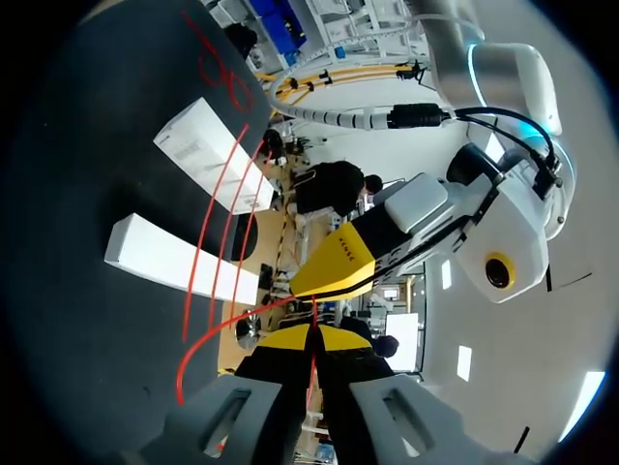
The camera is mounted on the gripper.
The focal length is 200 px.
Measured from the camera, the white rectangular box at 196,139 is 267 mm away.
